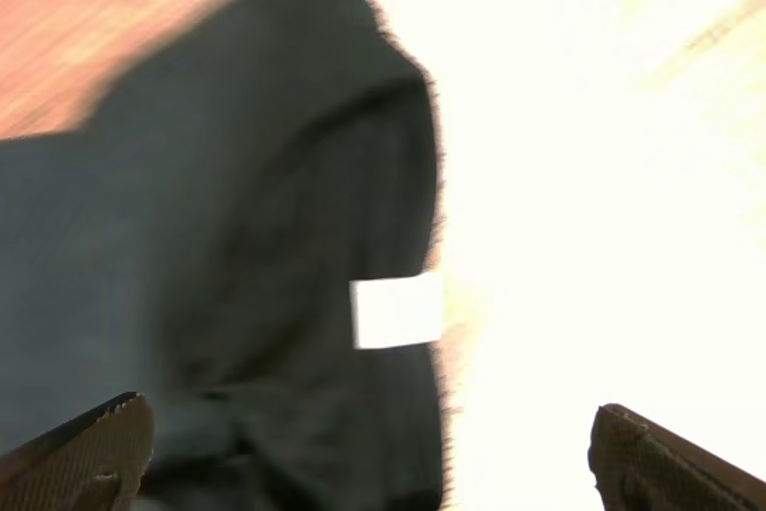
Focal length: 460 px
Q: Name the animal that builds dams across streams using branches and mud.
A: The beaver
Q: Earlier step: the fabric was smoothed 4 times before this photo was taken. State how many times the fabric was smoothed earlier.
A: The fabric was smoothed 4 times.
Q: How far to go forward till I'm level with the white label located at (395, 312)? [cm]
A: 10.5
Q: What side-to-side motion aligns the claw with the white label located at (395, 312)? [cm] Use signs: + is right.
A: 1.0
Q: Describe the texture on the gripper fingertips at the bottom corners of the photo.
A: Fine ridges
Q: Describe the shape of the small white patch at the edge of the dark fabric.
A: It is roughly rectangular.
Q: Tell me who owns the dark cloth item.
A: Can't tell from the photo.
